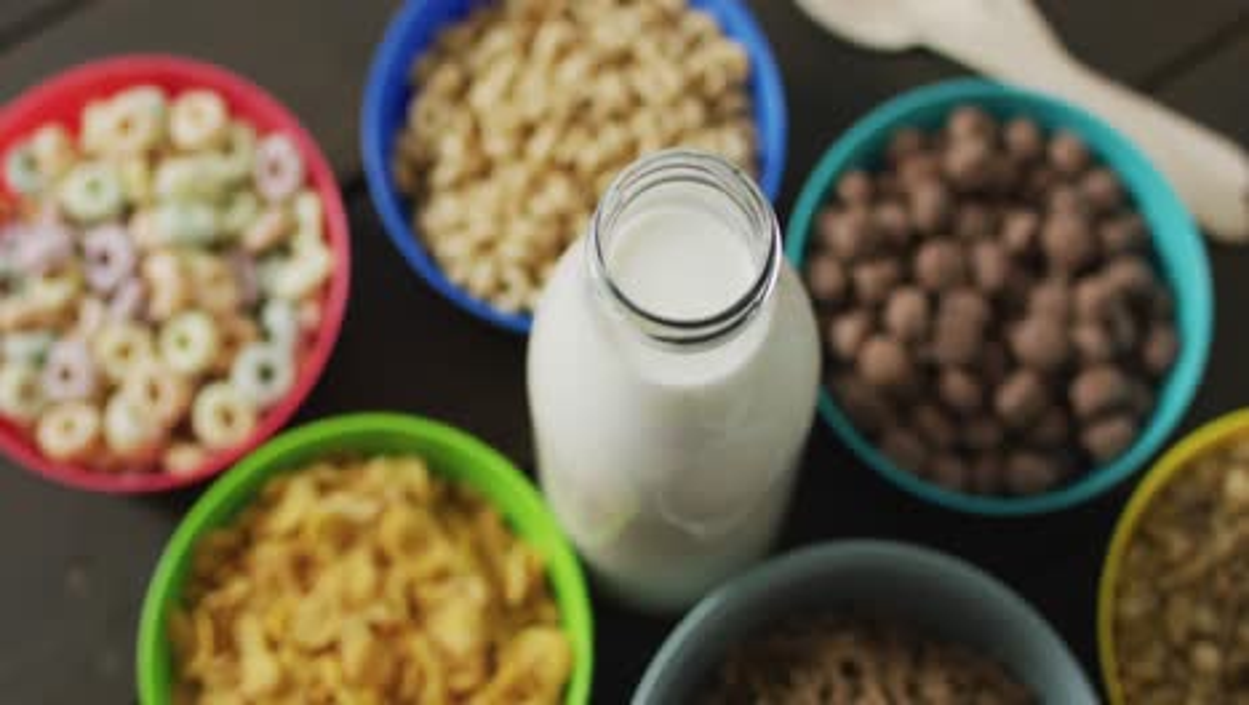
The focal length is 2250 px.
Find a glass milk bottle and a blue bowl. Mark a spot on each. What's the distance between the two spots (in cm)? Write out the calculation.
Glass milk bottle: at (673, 380), depth ≈ 52.5 cm
Blue bowl: at (1164, 241), depth ≈ 67.2 cm
Offset across the image ≈ 15.5 cm
Depth offset = 67.2 - 52.5 = 14.7 cm
Straight-line distance = sqrt(offset across the image^2 + depth offset^2) = sqrt(15.5^2 + 14.7^2) = 21.4 cm
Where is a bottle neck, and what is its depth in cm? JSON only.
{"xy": [684, 249], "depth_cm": 53.3}
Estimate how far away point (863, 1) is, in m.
0.711
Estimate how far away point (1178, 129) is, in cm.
70.3
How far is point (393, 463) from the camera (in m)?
0.638
